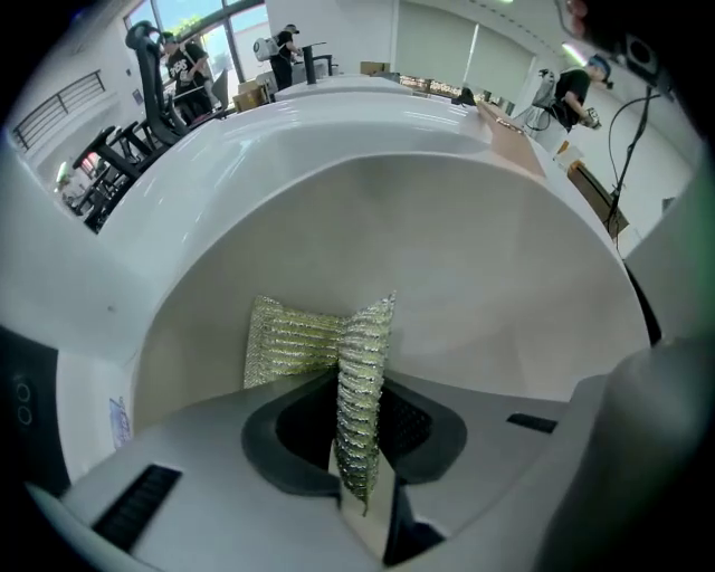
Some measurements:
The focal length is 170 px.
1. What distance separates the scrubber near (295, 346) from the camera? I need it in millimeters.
It's roughly 111 millimeters from the lens.
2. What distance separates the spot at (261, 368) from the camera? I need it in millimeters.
It's roughly 113 millimeters from the lens.
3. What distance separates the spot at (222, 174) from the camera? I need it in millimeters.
It's roughly 120 millimeters from the lens.
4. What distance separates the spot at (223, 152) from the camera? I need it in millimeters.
It's roughly 112 millimeters from the lens.
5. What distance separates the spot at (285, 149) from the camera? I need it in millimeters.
It's roughly 133 millimeters from the lens.
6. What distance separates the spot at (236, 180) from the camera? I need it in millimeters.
It's roughly 124 millimeters from the lens.
